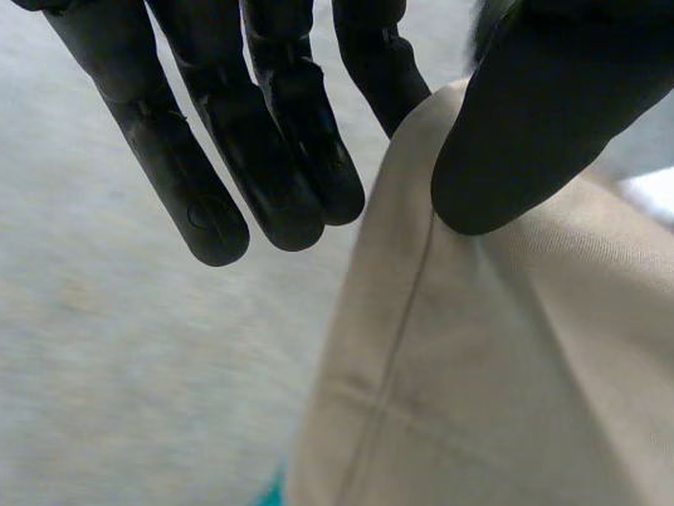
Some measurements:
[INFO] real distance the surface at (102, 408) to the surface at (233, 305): 0.208 meters
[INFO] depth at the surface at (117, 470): 0.627 meters
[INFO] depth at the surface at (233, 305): 0.702 meters
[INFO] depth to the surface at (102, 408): 0.629 meters
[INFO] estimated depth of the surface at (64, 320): 0.627 meters
